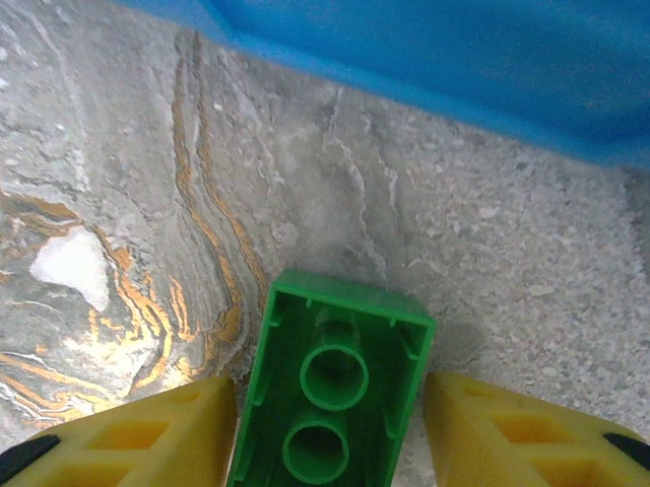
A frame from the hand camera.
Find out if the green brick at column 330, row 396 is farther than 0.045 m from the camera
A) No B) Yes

B

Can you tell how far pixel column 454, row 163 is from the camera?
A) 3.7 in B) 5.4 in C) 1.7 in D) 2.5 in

A

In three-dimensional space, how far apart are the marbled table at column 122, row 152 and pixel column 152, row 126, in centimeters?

1.0 cm

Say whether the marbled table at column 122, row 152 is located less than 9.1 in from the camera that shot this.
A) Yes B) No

A

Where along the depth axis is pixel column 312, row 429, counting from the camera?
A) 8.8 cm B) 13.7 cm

A

